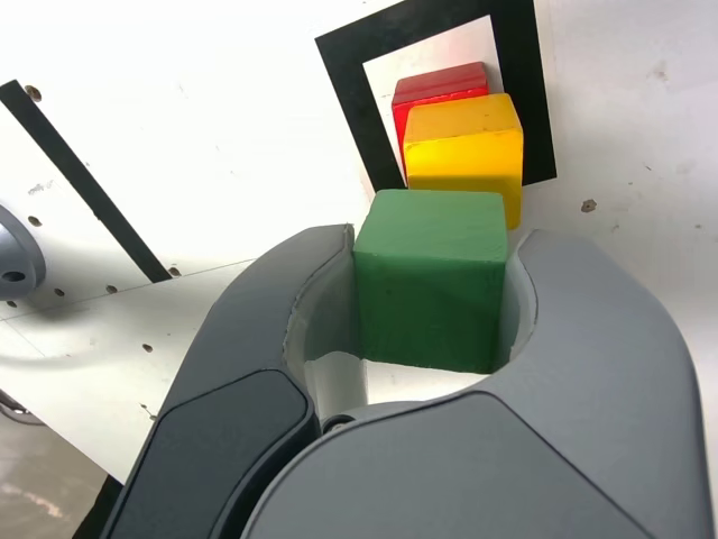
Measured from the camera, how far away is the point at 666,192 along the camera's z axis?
9.02 inches

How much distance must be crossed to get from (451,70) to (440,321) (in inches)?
5.65

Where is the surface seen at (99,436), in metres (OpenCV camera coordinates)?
(-0.298, 0.193, 0.504)

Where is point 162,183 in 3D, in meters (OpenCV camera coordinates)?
(-0.122, -0.054, 0.274)

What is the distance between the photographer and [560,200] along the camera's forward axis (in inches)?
9.49

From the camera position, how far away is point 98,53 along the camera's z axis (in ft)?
0.755

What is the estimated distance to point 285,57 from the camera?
0.713ft

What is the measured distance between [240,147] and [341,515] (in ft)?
0.762

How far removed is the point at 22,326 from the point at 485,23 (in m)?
0.440

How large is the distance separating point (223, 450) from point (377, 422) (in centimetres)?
2.3

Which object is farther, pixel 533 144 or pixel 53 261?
pixel 53 261

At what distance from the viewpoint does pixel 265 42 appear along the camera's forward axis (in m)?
0.214

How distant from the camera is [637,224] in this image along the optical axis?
9.55 inches

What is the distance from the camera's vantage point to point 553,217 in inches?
9.75

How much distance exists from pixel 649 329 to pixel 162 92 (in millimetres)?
251

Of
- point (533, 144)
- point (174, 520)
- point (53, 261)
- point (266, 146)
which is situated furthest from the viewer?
point (53, 261)

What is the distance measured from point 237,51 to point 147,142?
0.270ft

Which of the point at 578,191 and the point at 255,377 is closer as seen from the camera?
the point at 255,377

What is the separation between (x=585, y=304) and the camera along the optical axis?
0.246 ft

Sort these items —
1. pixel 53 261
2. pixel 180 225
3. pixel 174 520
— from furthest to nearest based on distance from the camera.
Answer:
pixel 53 261
pixel 180 225
pixel 174 520

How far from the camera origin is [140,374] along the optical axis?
16.14 inches

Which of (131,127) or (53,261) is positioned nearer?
(131,127)

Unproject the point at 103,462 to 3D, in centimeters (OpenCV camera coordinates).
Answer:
(-31.7, 24.2, 54.6)
